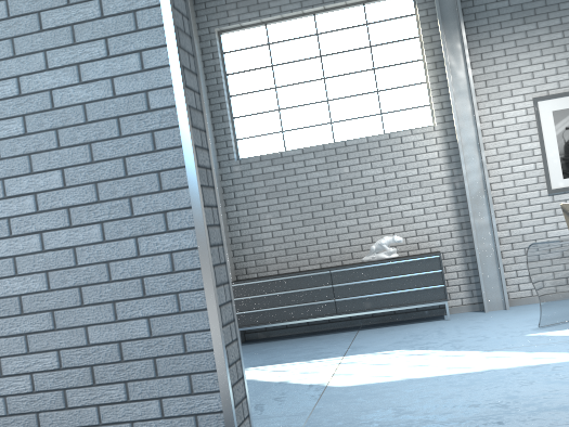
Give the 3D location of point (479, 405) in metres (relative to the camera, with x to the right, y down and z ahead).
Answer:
(1.06, 1.06, 5.40)

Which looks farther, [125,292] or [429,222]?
[429,222]

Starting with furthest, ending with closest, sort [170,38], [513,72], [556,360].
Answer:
[513,72], [556,360], [170,38]

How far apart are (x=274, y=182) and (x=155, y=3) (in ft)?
24.1

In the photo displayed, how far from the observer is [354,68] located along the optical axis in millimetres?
10761

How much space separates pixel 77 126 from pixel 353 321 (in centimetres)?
745

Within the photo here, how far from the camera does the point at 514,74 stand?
10327mm

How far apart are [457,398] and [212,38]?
6.19 metres

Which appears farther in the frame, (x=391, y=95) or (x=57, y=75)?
(x=391, y=95)

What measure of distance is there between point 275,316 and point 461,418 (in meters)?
5.13

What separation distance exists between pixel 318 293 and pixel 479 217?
6.01ft

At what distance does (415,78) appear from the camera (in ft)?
35.0

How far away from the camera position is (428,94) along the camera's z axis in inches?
417

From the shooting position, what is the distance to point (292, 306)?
33.2ft

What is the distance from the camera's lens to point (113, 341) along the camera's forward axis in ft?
11.1

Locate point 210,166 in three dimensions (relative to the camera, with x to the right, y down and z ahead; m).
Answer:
(-0.28, -0.18, 3.60)

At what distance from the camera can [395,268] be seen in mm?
9977

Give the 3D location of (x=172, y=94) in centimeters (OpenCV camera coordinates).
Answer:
(-39, -42, 335)

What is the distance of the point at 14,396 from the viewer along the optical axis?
3432 mm

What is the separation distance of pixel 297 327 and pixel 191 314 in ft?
24.2

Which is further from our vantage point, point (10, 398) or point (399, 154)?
point (399, 154)

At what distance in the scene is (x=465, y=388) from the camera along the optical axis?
5980mm

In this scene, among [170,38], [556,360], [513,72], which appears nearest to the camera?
[170,38]
